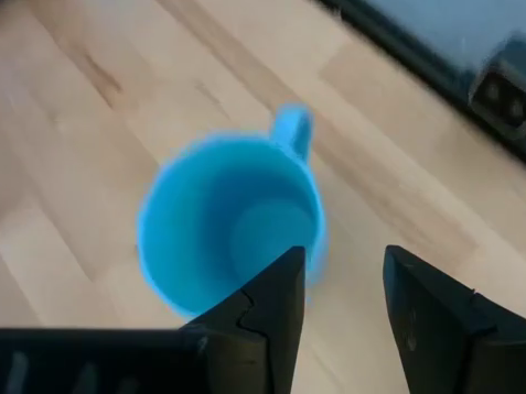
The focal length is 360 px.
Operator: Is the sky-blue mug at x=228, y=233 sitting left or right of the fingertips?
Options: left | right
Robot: left
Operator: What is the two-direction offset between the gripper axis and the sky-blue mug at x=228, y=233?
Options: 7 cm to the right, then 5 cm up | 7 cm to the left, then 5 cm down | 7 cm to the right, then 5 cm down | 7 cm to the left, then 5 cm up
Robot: 7 cm to the left, then 5 cm down
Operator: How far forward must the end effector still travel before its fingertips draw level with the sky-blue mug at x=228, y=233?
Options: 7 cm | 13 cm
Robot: 13 cm
